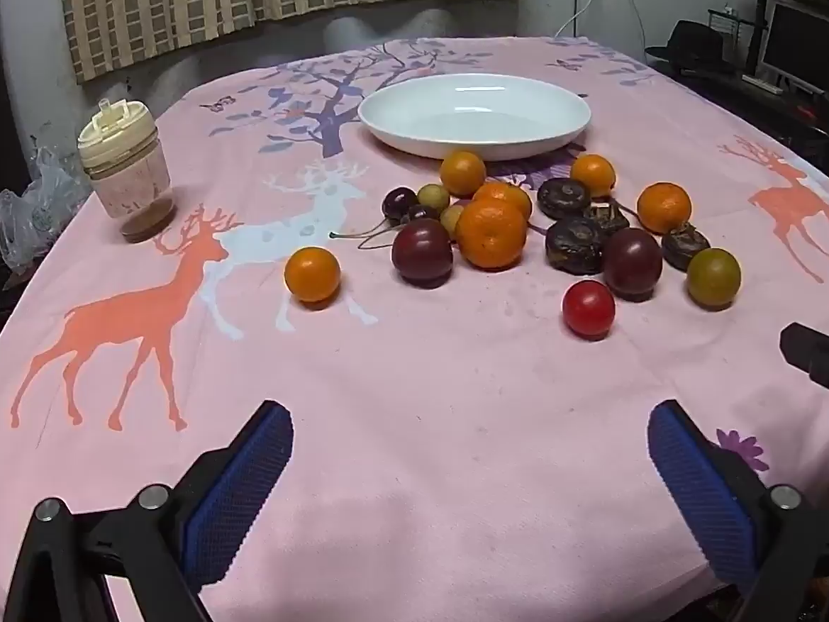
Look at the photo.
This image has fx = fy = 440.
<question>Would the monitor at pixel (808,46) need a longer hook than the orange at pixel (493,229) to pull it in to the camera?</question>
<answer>yes</answer>
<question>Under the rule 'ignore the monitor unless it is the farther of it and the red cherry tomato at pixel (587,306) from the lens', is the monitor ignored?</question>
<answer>no</answer>
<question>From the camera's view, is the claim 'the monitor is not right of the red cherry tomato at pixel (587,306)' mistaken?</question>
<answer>yes</answer>
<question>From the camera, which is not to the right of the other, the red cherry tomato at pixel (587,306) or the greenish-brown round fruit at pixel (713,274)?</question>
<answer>the red cherry tomato</answer>
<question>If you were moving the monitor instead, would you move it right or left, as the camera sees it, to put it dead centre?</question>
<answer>left</answer>
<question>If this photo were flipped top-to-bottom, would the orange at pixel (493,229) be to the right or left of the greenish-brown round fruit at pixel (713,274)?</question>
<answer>left</answer>
